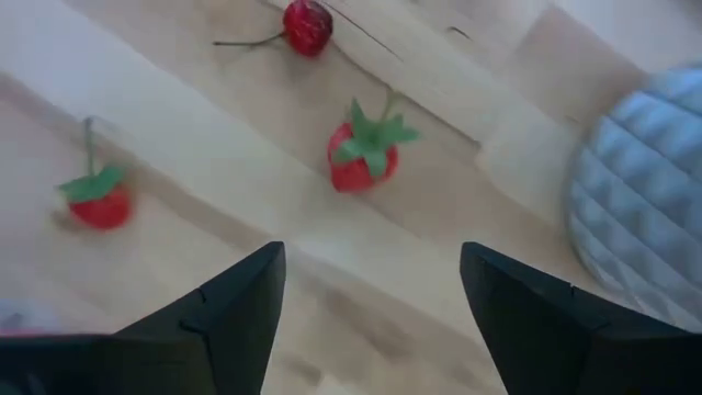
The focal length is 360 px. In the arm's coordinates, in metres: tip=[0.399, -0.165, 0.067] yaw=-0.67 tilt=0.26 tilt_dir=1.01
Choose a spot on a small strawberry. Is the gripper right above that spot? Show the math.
Small strawberry: at (365, 156)
Where the gripper would land: (373, 217)
Error right in the picture ≈ -0.006 m
Error up in the picture ≈ 0.031 m
Picture right, in the arm's axes = (cos(yaw), sin(yaw)) = (cos(-0.67), sin(-0.67)) = (0.784, -0.621)
Picture up, in the arm's axes = (-sin(yaw), cos(yaw)) = (0.621, 0.784)
Move = error right × picture right + error up × picture up = -0.006 × (0.784, -0.621) + 0.031 × (0.621, 0.784) = (0.015, 0.028) m
Target = tip + move = (0.399, -0.165) + (0.015, 0.028) = (0.414, -0.137) m
Length of the move = √(0.015² + 0.028²) = 0.032 m
Lined up (within 0.02 m)? 0.032 ≥ 0.02, so no
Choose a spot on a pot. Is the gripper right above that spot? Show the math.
Pot: at (643, 198)
Where the gripper would land: (373, 217)
Error right in the picture ≈ 0.097 m
Error up in the picture ≈ 0.017 m
Picture right, in the arm's axes = (cos(yaw), sin(yaw)) = (cos(-0.67), sin(-0.67)) = (0.784, -0.621)
Picture up, in the arm's axes = (-sin(yaw), cos(yaw)) = (0.621, 0.784)
Move = error right × picture right + error up × picture up = 0.097 × (0.784, -0.621) + 0.017 × (0.621, 0.784) = (0.087, -0.047) m
Target = tip + move = (0.399, -0.165) + (0.087, -0.047) = (0.486, -0.212) m
Length of the move = √(0.087² + (-0.047)²) = 0.099 m
Lined up (within 0.02 m)? 0.099 ≥ 0.02, so no
